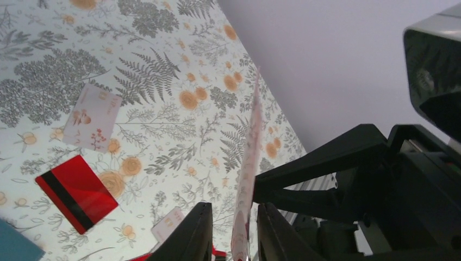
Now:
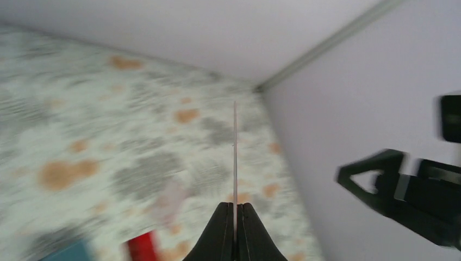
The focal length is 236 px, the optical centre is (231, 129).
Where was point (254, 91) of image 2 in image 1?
out of view
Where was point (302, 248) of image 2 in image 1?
[281, 135]
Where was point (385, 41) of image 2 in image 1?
out of view
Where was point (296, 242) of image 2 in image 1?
[274, 131]
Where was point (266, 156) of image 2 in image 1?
[225, 44]
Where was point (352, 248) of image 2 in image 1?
[331, 124]
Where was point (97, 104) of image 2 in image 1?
out of view
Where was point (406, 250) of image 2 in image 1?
[385, 112]
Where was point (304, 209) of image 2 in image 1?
[279, 97]
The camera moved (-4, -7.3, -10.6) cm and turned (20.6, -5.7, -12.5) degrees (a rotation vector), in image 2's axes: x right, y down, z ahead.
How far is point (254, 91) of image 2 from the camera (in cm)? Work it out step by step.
Same point in image 1: out of view, so can't triangulate
Depth ≈ 88.6 cm
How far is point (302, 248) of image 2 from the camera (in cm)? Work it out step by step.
Same point in image 1: (281, 135)
Lens distortion: small
Without the rotation = (281, 135) rotated by (-20.6, 5.7, 12.5) degrees = (299, 241)
Shift in y = 241 − 248 = -7 px, too small to triangulate
Depth ≈ 69.0 cm
